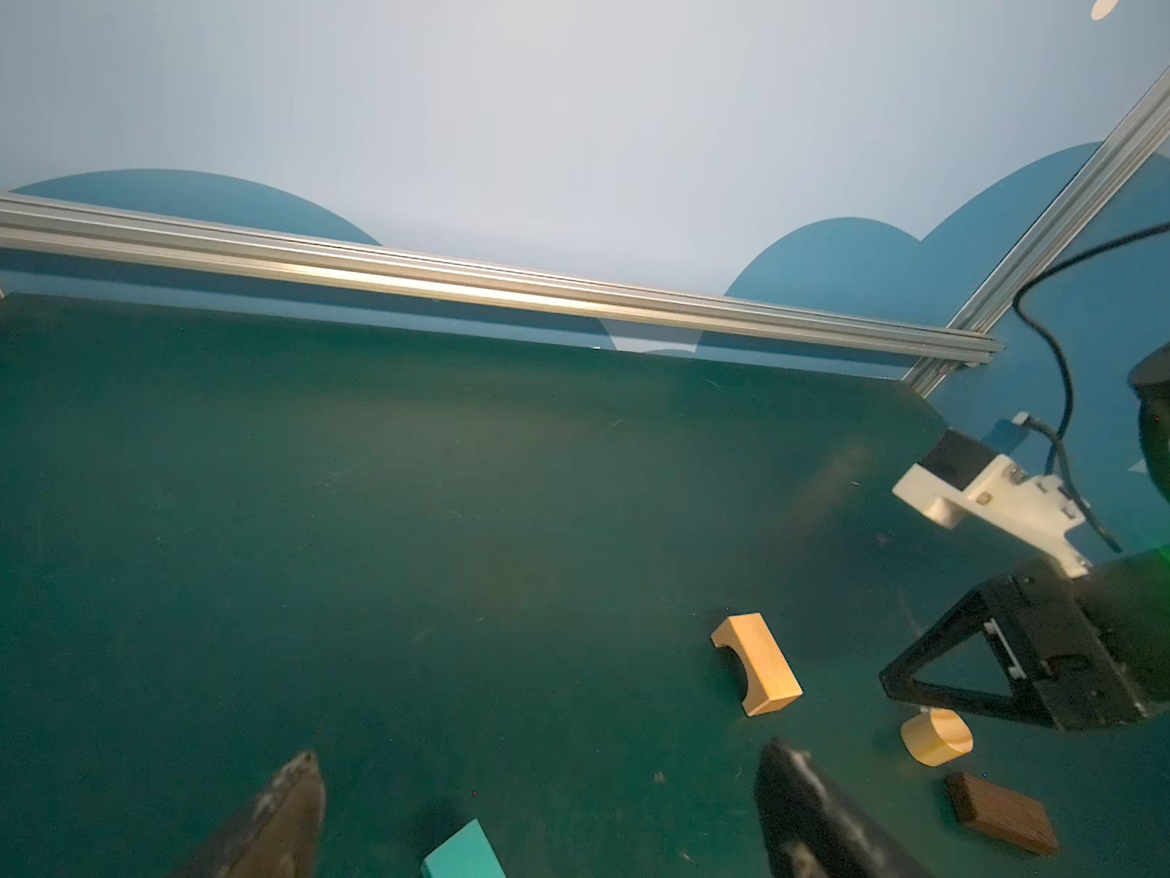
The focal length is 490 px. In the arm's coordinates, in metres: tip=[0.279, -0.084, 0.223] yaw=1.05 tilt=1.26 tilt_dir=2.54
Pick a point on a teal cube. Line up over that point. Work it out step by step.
Teal cube: pixel (460, 851)
Spot straight below the gripper: below the picture
Gap right in the picture ≈ 0.009 m
Gap up in the picture ≈ 0.020 m
Picture right, in the arm's axes = (cos(yaw), sin(yaw)) = (cos(1.05), sin(1.05)) = (0.498, 0.867)
Picture up, in the arm's axes = (-sin(yaw), cos(yaw)) = (-0.867, 0.498)
Move = gap right × picture right + gap up × picture up = 0.009 × (0.498, 0.867) + 0.020 × (-0.867, 0.498) = (-0.013, 0.018) m
Target = tip + move = (0.279, -0.084) + (-0.013, 0.018) = (0.266, -0.066) m
Length of the move = √((-0.013)² + 0.018²) = 0.022 m
Already lined up (within 0.02 m)? 0.022 ≥ 0.02, so no
